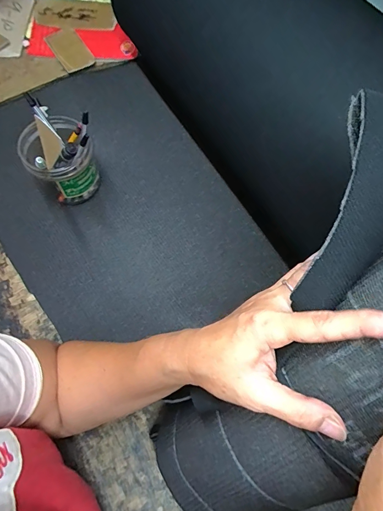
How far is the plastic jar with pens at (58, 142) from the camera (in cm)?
44.8
